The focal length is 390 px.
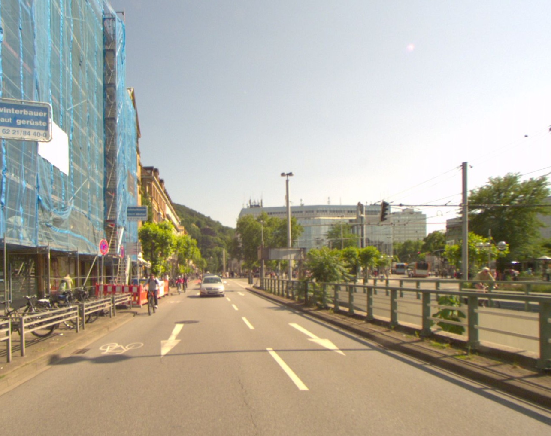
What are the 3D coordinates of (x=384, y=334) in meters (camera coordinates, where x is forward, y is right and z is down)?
(10.74, 2.81, 3.14)

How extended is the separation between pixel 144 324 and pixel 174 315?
2.78 meters

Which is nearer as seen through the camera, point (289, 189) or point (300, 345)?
point (300, 345)

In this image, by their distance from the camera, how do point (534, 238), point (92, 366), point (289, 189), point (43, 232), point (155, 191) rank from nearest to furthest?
1. point (92, 366)
2. point (43, 232)
3. point (289, 189)
4. point (155, 191)
5. point (534, 238)

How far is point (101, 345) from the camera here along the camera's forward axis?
8.90 meters

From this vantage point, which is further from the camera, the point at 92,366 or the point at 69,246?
the point at 69,246

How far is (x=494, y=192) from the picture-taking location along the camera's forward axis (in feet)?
212

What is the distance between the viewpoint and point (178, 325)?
12447mm

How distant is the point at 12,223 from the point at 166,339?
663 centimetres

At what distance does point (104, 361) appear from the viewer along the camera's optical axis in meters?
7.23

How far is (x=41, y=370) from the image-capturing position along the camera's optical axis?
6.09 meters

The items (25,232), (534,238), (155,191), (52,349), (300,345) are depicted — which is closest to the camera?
(52,349)

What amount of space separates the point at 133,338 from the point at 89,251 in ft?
33.5

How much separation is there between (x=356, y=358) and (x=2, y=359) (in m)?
7.34

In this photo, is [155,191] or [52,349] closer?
[52,349]

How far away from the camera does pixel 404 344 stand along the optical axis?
938 centimetres

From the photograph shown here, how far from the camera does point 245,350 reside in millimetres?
8568

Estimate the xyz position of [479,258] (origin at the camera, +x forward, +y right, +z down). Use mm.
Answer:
(38481, 17570, 3989)

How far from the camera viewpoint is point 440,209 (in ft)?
80.3

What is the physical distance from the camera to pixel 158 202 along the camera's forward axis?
6085 cm

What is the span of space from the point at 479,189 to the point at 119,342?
67.0 m

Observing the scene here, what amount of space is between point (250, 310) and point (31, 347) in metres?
11.4

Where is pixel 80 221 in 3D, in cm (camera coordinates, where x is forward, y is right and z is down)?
(1717, -918, 9)
